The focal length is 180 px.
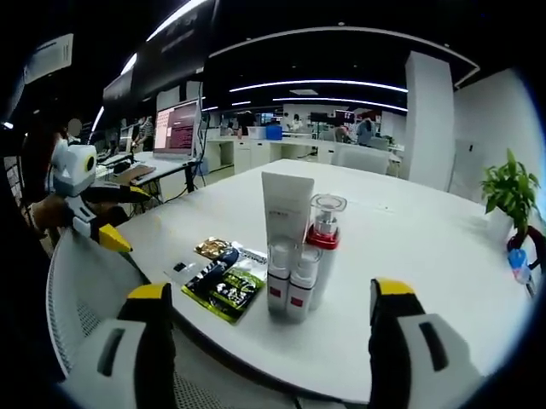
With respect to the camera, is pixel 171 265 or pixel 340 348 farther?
pixel 171 265

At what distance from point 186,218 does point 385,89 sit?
5238 millimetres

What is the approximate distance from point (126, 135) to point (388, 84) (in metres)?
5.18

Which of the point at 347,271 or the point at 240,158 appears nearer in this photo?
the point at 347,271

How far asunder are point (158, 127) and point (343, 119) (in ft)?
16.04

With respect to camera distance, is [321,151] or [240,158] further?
[240,158]

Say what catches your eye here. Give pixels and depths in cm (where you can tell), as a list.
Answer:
- tall white tube [287, 208]: 19.7 cm
- potted plant [512, 192]
- red collar [325, 232]: 18.2 cm

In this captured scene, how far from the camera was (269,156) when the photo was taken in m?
2.81

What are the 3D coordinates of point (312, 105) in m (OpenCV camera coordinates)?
(1.292, -3.078, 4.884)

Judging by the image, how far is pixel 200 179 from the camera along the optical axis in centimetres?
329.5

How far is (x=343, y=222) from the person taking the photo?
45.9 centimetres

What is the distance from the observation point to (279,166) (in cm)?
106.6

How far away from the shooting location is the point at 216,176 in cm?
339.1

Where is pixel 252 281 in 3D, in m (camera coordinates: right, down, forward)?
(-0.030, 0.130, 0.278)

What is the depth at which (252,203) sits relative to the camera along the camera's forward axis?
1.886 feet

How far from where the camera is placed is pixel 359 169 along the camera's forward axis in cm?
115.5

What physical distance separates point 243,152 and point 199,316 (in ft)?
10.03

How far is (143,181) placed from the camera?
43.7 cm
